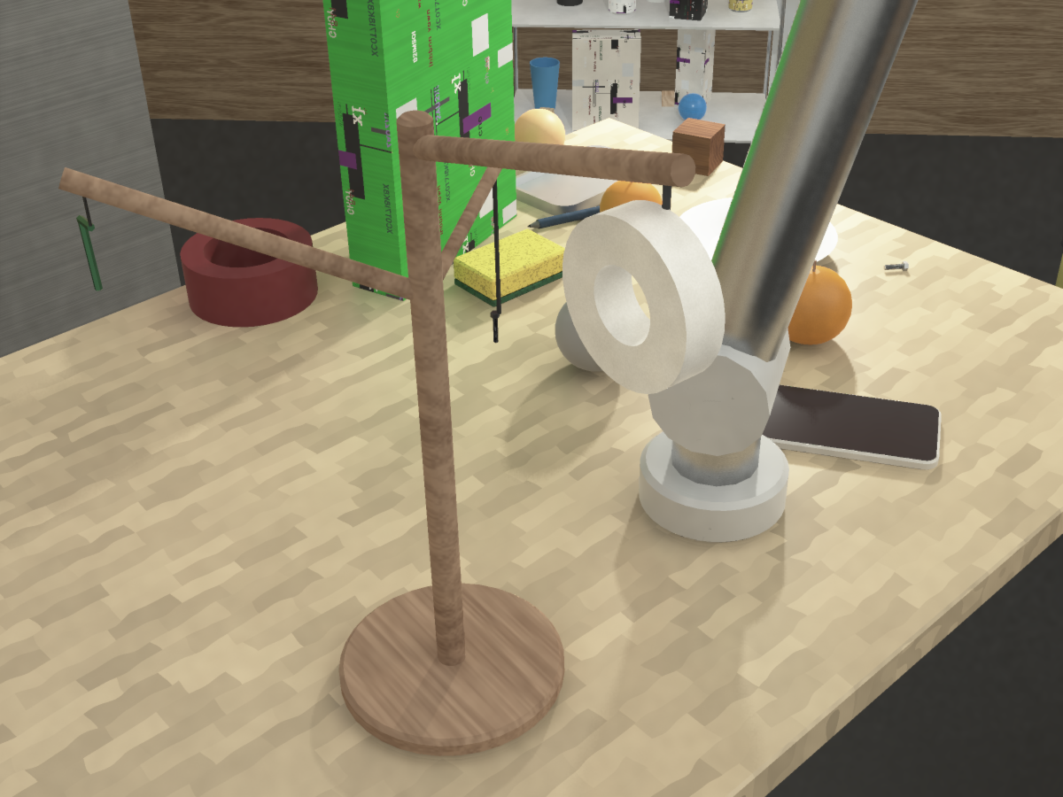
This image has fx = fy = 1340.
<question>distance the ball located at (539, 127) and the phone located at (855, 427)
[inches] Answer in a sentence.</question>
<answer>Between the ball located at (539, 127) and the phone located at (855, 427), the distance is 21.5 inches.</answer>
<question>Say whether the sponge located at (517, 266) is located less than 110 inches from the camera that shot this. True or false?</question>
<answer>true</answer>
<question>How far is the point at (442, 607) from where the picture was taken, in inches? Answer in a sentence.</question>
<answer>The point at (442, 607) appears at a camera distance of 30.5 inches.</answer>
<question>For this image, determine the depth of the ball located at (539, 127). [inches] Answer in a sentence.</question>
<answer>Along the camera's viewing axis, the ball located at (539, 127) is 55.0 inches out.</answer>
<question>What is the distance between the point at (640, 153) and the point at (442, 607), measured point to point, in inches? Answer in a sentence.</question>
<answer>The segment joining the point at (640, 153) and the point at (442, 607) has a length of 14.5 inches.</answer>
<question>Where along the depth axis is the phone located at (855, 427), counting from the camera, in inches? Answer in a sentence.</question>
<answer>From the look of it, the phone located at (855, 427) is 39.7 inches from the camera.</answer>
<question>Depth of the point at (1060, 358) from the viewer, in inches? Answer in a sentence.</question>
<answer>Relative to the camera, the point at (1060, 358) sits at a depth of 43.3 inches.</answer>
